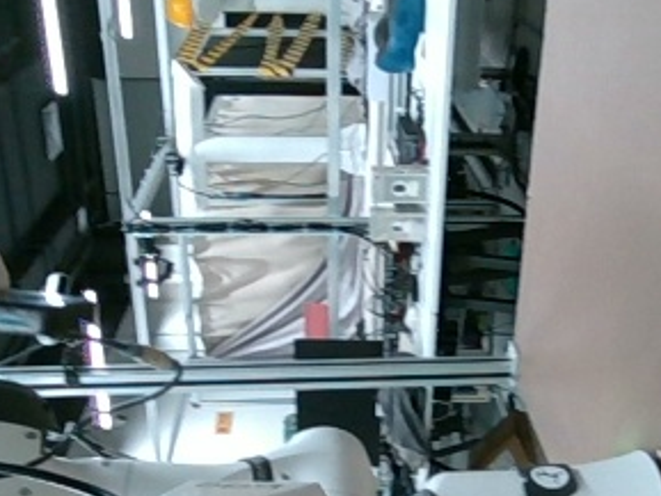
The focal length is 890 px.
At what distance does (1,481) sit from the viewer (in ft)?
2.05

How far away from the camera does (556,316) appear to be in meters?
1.30

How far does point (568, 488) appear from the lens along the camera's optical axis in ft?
2.79

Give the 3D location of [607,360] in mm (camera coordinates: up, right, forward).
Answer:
(-138, 343, 1066)

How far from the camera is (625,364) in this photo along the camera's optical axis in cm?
100.0

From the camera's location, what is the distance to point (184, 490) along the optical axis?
0.21 m

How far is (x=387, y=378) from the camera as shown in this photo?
62.84 inches

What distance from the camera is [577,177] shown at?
120.2 centimetres

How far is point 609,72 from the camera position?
1.08 meters

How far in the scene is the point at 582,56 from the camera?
1186mm

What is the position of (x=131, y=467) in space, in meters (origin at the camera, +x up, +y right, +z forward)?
(-0.172, -0.155, 0.693)

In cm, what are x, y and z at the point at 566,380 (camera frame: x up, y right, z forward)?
(-19.2, 34.2, 125.2)
